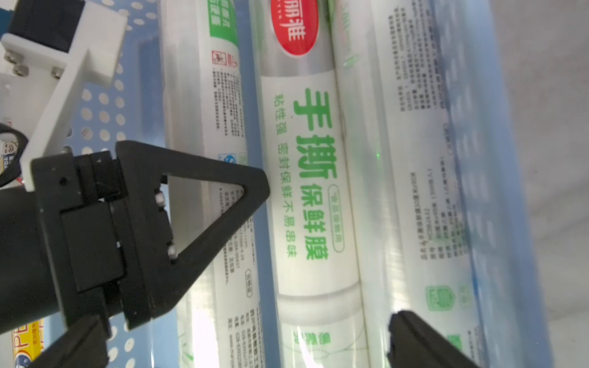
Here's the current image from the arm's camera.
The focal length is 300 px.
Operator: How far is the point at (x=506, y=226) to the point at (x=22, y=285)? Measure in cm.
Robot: About 17.6 centimetres.
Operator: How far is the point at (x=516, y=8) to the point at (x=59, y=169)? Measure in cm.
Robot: About 22.8 centimetres.
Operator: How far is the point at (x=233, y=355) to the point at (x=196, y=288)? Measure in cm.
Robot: About 3.7 centimetres.
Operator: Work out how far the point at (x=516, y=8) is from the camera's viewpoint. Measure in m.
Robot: Somewhere near 0.170 metres.
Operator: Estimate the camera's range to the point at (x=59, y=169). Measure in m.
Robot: Somewhere near 0.101 metres.
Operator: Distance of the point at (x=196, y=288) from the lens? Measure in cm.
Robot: Roughly 15.9 centimetres from the viewpoint.
